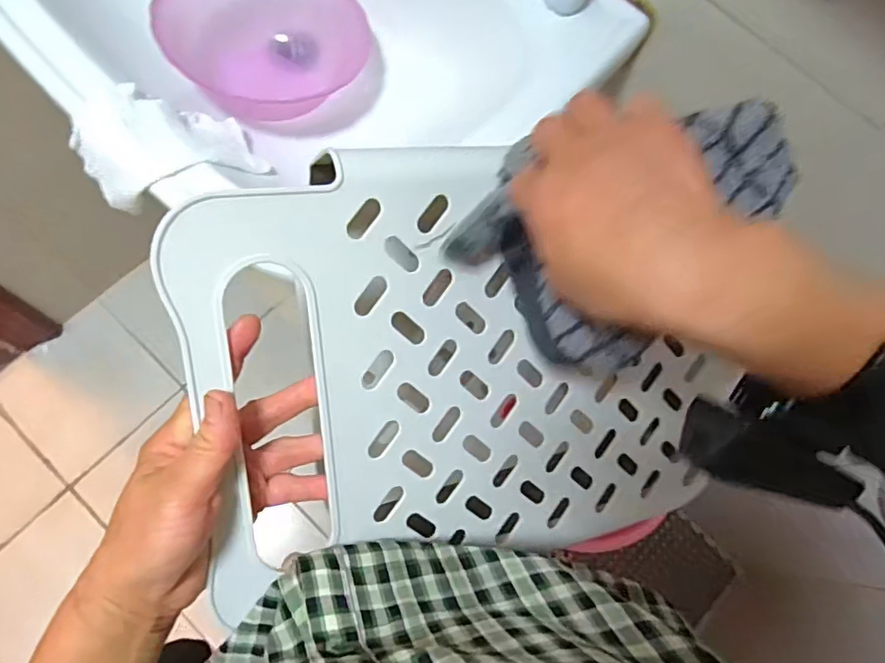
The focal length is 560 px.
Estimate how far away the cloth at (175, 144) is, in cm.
50.6
